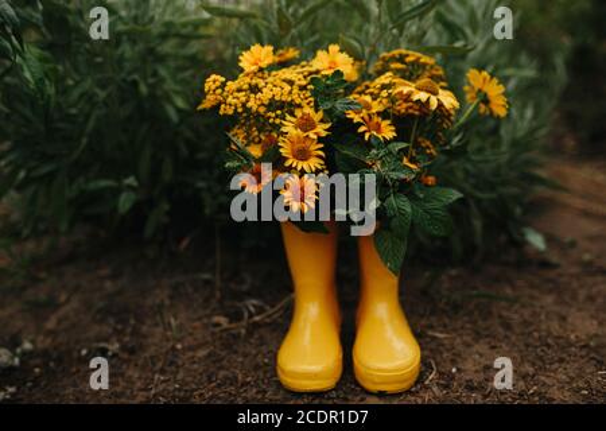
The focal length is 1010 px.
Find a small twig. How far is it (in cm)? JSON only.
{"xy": [260, 317], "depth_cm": 144.9}
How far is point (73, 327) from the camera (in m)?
1.47
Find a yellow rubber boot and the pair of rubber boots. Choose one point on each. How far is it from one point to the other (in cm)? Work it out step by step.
Yellow rubber boot: at (311, 314), depth ≈ 130.3 cm
Pair of rubber boots: at (323, 321), depth ≈ 130.3 cm
Gap in the image plane ≈ 1.8 cm
Depth gap = 130.3 − 130.3 = 0.0 cm
Straight-line distance = √(gap in the image plane² + depth gap²) = √(1.8² + 0.0²) = 1.8 cm
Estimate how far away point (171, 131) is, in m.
1.49
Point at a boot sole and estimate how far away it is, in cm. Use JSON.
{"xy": [385, 379], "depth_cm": 124.2}
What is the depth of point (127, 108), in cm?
145.0
